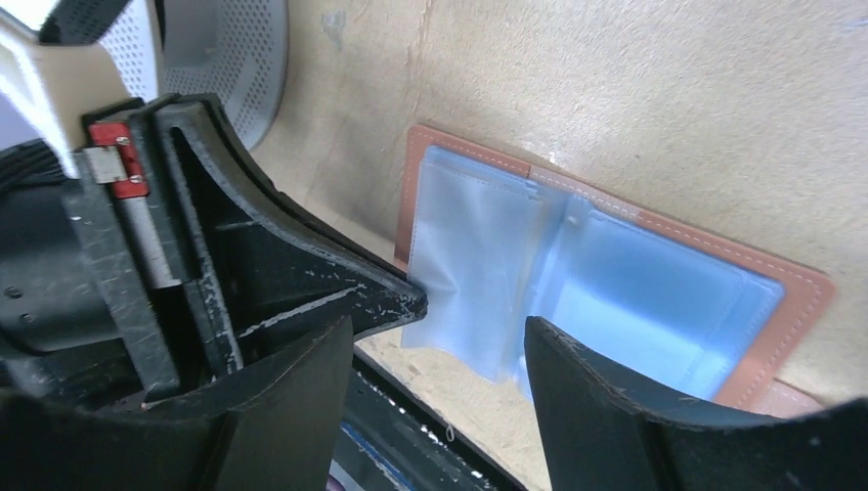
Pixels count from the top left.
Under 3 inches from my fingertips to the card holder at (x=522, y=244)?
Yes.
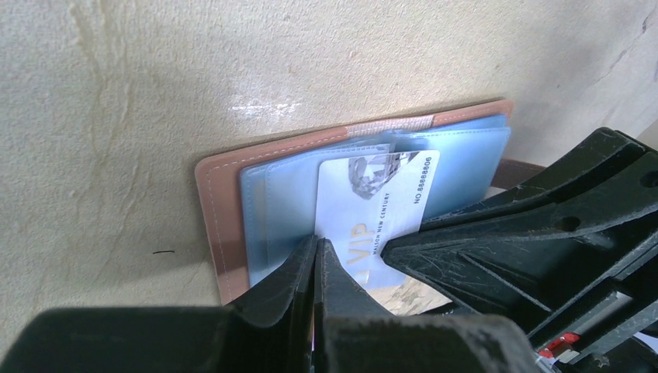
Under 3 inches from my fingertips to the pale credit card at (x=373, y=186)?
Yes.
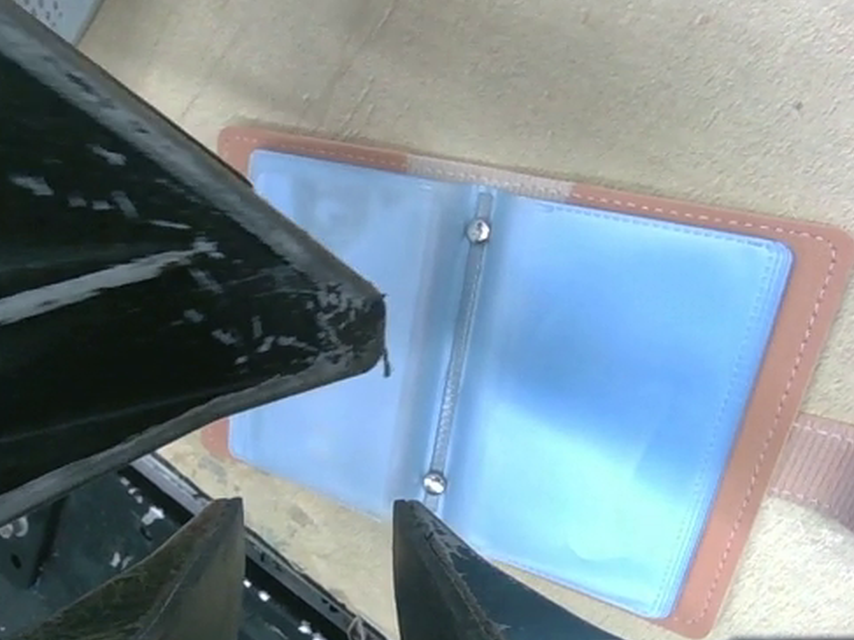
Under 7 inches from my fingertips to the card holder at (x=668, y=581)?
Yes.
